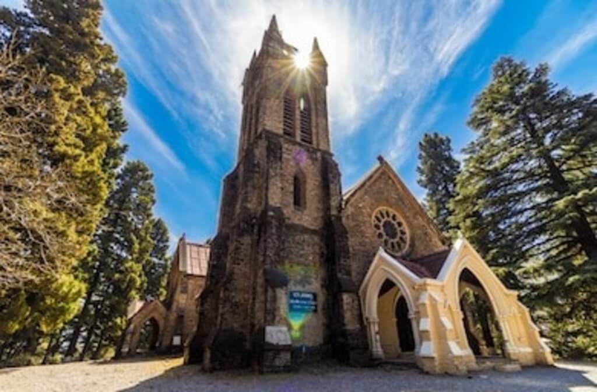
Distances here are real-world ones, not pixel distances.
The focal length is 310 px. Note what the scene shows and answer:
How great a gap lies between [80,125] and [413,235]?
52.4 feet

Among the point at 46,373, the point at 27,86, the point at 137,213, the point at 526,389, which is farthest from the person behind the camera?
the point at 137,213

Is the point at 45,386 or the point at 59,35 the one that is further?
the point at 59,35

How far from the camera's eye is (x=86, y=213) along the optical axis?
964cm

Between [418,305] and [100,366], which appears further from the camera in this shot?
[100,366]

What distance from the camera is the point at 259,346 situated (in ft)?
33.4

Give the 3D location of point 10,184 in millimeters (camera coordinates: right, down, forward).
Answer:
(-4763, -188, 5094)

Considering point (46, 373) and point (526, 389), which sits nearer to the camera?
point (526, 389)

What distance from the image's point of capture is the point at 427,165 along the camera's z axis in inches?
984

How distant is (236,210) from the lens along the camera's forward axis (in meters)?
15.1

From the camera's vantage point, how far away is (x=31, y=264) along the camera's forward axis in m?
6.29

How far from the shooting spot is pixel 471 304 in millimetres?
16781

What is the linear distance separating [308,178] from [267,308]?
7136 millimetres

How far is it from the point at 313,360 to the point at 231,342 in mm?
3113

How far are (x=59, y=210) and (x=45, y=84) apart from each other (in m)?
3.92

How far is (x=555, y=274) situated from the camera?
38.8 ft

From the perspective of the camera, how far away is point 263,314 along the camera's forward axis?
1080 cm

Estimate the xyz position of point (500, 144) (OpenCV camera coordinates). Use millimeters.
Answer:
(9930, -2508, 15156)

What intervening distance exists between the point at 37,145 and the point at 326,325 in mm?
11614

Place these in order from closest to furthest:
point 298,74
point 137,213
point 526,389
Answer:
point 526,389 < point 298,74 < point 137,213

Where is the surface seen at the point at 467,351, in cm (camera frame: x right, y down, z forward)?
(548, 503, 998)

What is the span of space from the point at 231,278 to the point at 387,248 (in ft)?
26.7

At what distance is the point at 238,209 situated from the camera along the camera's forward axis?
14.3 metres
